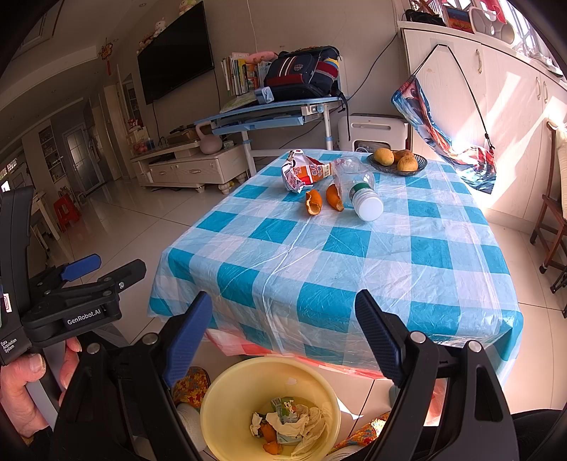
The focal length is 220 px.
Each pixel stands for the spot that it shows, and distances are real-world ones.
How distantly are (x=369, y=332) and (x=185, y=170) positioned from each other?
5.922 ft

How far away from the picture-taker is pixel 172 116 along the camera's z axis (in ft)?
5.968

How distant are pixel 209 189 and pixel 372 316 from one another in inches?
69.58

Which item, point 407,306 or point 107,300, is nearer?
point 107,300

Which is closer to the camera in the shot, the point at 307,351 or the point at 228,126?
the point at 307,351

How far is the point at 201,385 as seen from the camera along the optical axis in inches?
17.78

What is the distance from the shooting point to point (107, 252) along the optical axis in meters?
1.213

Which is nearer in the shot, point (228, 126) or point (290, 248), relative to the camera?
point (290, 248)

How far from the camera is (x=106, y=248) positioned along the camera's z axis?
1268mm

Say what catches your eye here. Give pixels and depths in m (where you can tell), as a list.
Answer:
- yellow trash bin (230, 394): 0.321 m
- blue checked tablecloth (319, 255): 0.255 m
- plastic bottle (358, 188): 0.288 m
- backpack (301, 75): 0.721 m
- crumpled snack wrapper (301, 172): 0.389 m
- wooden chair (551, 227)

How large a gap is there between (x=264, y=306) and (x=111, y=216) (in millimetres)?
2432

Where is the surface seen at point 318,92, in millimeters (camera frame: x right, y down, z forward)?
(146, -616, 770)

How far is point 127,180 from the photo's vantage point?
9.839 ft

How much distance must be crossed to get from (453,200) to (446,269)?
19.2 cm

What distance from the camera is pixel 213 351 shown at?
1.930 ft

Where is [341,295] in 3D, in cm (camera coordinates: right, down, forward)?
(5.5, 5.5, 19.9)

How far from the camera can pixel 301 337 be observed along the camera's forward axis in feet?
0.808

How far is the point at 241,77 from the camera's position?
1099 millimetres
